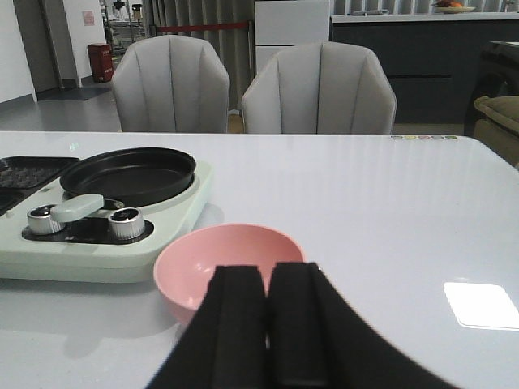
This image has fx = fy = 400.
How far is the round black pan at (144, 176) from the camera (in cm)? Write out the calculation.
True span ≈ 16.3 cm
Opposite edges: (62, 177), (193, 177)
Apparent span = 193 - 62 = 131 px
Depth = focal length · true span / apparent span = 400 · 16.3 / 131 = 49.8 cm
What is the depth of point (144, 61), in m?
1.717
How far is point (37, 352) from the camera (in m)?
0.339
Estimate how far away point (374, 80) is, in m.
1.209
